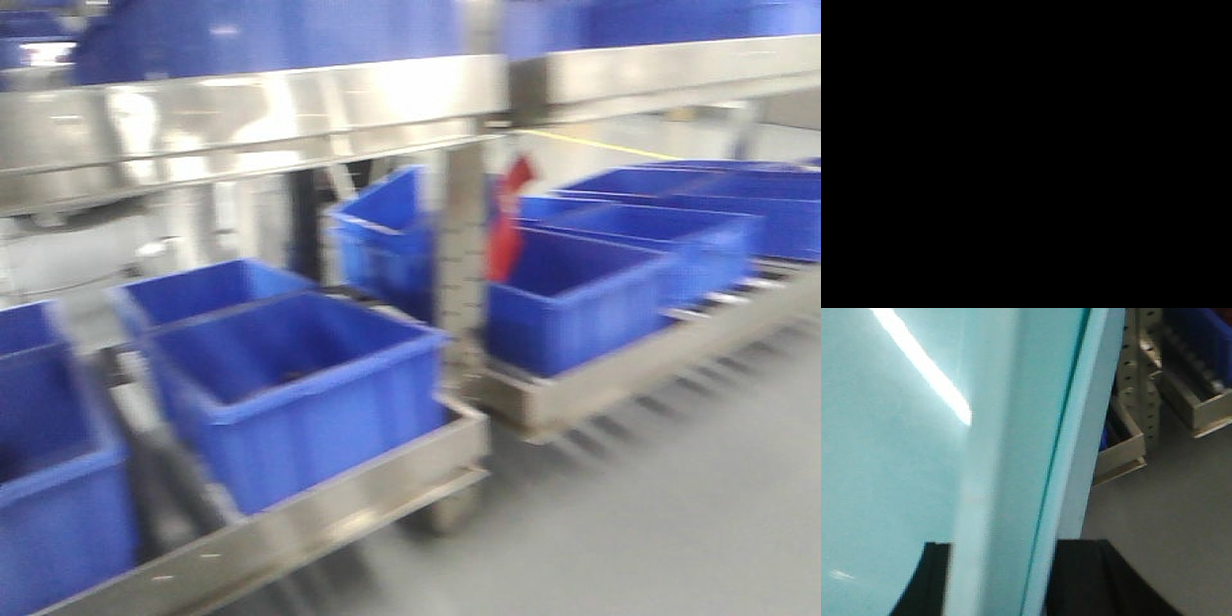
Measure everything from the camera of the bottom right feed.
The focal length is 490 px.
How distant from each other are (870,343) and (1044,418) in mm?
125

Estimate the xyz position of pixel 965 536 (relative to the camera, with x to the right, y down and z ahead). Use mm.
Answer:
(-10, 12, 81)

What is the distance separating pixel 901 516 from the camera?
208 millimetres

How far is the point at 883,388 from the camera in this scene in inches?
7.86

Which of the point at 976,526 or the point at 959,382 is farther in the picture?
the point at 959,382

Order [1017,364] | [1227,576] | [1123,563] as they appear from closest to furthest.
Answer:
1. [1017,364]
2. [1123,563]
3. [1227,576]

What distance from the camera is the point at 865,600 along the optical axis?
21.5 centimetres

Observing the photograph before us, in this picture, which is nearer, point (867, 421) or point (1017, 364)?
point (1017, 364)

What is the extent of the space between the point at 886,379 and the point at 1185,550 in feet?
3.449

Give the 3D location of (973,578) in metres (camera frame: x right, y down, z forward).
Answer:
(-0.009, 0.019, 0.081)

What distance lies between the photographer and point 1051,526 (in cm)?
10.4

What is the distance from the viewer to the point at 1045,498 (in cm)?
10.8

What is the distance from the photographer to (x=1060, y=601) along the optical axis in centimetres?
9.5

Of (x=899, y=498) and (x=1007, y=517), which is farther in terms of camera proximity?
(x=899, y=498)

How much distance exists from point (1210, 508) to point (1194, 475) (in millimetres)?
86

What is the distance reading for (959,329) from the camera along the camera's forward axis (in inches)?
7.72

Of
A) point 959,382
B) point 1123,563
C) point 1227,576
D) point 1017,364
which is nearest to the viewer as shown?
point 1017,364

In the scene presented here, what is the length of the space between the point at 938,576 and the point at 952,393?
117 mm

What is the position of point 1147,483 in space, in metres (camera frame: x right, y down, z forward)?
(0.270, 0.047, 1.105)

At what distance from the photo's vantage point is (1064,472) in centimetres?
10.9

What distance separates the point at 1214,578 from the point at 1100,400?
1.058m

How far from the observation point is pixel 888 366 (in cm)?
19.8
